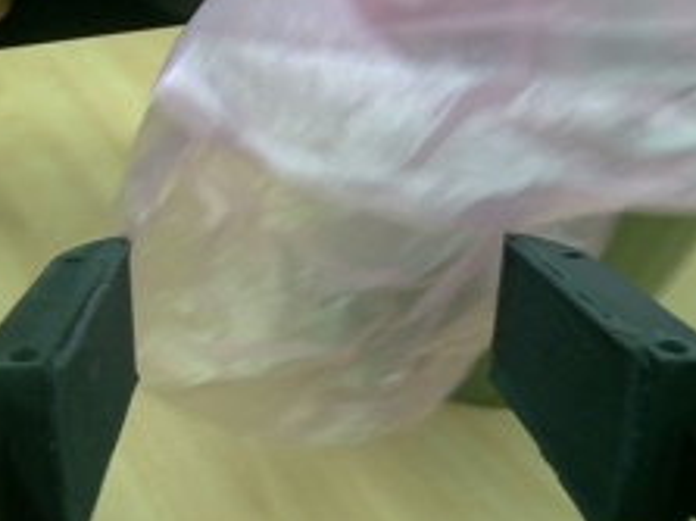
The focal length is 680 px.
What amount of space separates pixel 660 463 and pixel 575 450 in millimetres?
11

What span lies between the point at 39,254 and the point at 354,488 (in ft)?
0.681

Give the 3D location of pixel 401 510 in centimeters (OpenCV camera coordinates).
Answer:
(2.0, 10.0, 27.9)

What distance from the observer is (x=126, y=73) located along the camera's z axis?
1.751ft

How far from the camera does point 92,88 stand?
1.658 ft

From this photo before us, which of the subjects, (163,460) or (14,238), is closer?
(163,460)

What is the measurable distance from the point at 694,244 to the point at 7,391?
0.284 m

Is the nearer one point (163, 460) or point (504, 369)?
point (504, 369)

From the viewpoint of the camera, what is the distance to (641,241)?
276 millimetres

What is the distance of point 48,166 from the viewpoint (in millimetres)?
416

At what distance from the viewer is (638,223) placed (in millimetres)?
270

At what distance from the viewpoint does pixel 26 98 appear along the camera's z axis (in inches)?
18.80

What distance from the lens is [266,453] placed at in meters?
0.285

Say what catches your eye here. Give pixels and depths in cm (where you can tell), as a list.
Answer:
- bag [475,145]
- bucket [663,244]: 28.0 cm

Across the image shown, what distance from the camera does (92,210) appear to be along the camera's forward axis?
39.1 centimetres

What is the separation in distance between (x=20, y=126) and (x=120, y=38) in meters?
0.177

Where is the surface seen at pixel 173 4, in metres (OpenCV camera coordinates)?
(-0.065, -0.095, 0.243)
